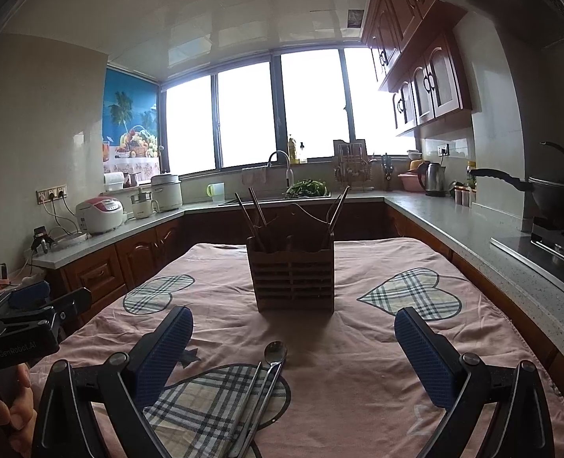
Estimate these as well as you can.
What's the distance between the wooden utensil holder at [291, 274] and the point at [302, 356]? 14.7 centimetres
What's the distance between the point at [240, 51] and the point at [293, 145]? 121.3 centimetres
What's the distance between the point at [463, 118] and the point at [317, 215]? 108.3 centimetres
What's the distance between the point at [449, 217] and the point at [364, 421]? 84.2 centimetres
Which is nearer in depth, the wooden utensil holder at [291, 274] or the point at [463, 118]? the wooden utensil holder at [291, 274]
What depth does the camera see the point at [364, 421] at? 18.3 centimetres
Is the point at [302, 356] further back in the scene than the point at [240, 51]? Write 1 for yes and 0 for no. 0
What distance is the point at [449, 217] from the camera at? 76.6 centimetres
